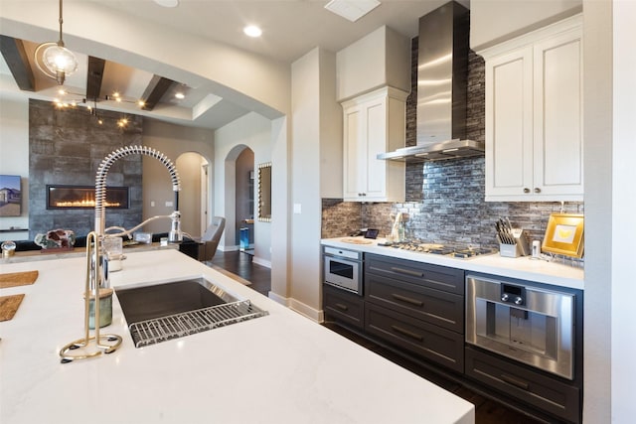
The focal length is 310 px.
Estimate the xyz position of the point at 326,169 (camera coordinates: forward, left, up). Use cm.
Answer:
(341, -9, 47)

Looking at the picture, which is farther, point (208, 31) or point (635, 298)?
point (208, 31)

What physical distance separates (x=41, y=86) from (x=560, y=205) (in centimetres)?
797

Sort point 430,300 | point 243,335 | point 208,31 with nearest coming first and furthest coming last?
1. point 243,335
2. point 430,300
3. point 208,31

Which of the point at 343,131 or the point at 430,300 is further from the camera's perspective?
the point at 343,131

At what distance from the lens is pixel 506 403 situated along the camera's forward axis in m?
1.98

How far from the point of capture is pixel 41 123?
5980mm

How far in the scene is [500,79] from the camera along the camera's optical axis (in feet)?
7.61

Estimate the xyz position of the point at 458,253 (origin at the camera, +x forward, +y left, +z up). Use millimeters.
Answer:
(2301, -1037, -308)

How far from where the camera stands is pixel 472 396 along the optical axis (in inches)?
82.7

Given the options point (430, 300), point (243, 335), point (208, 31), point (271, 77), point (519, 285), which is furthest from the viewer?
point (271, 77)

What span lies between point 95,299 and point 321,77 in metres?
3.12

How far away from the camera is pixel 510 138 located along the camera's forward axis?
7.39ft

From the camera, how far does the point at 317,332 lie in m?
1.03

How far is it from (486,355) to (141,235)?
2.77m

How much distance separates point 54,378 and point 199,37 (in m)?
3.23

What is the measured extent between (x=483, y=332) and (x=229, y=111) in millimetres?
5965

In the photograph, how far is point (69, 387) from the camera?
28.0 inches

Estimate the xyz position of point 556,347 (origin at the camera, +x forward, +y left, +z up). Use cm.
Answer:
(174, -133, -75)

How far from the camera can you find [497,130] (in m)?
2.32

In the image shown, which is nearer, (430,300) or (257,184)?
(430,300)

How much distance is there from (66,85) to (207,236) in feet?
12.5

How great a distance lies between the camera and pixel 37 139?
19.6 ft
